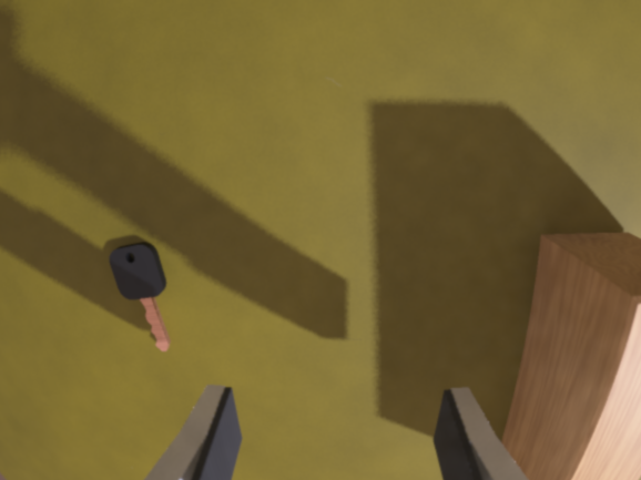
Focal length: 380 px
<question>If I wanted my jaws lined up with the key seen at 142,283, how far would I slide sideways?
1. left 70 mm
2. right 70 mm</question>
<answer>1</answer>
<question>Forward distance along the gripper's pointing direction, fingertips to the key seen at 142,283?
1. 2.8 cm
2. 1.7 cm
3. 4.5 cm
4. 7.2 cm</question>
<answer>1</answer>
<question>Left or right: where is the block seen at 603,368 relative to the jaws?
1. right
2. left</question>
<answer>1</answer>
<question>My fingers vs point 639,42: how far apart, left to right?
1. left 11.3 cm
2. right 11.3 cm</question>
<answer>2</answer>
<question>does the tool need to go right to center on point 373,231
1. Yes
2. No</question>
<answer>1</answer>
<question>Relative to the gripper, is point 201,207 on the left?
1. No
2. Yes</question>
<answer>2</answer>
